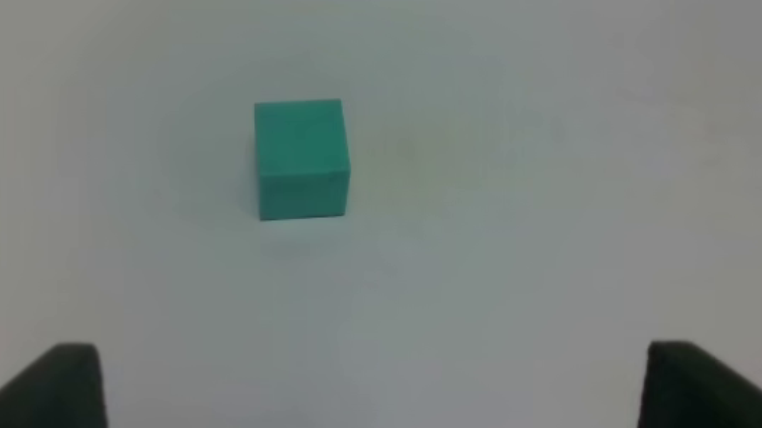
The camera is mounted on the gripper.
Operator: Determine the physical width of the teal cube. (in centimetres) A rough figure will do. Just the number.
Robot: 4
